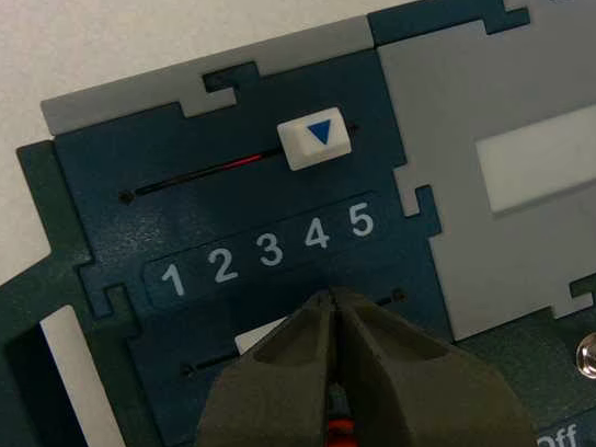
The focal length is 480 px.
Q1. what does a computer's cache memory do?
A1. It keeps frequently used data close to the processor so it can be accessed faster.

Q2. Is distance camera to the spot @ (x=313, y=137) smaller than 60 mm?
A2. No.

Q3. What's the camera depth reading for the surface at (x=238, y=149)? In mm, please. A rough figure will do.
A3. 139 mm or so.

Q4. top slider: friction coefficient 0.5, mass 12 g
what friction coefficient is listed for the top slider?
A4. The top slider's friction coefficient is listed as 0.5.

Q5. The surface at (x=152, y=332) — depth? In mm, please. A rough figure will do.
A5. Around 140 mm.

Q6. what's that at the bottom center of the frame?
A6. Those are the dark fingers of the gripper.

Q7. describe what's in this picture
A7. A gripper is over a dark blue and grey panel with interlocking edges, two white sliders in slots and the numbers 1 to 5 printed between them.

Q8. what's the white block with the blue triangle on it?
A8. A slider knob

